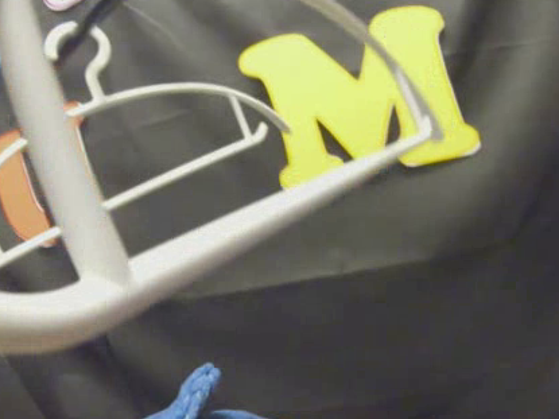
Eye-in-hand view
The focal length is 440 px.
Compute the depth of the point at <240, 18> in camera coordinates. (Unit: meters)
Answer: 0.713 m
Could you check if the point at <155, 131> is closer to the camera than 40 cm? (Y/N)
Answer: N
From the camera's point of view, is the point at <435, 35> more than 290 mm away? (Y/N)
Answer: Y
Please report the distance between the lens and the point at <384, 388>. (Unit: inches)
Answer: 32.8 in
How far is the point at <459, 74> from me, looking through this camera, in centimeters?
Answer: 67.1 cm
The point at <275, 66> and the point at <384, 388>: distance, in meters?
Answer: 0.763 m
